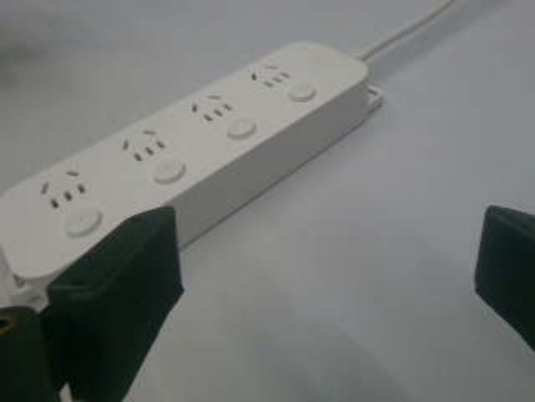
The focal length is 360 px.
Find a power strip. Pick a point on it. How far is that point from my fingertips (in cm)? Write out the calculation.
Where the fingertips would meet: pixel (315, 222), depth ≈ 11.2 cm
Power strip: pixel (194, 159), depth ≈ 17.4 cm
Ahead = object depth − fingertip depth = 17.4 − 11.2 = 6.2 cm
Right of the fingertips ≈ -5.3 cm
Down from the fingertips ≈ -2.6 cm
Straight-line distance = √(ahead² + right² + down²) = √(6.2² + (-5.3)² + (-2.6)²) = 8.6 cm
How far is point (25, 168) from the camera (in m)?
0.234
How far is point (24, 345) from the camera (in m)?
0.052
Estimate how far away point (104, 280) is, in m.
0.064
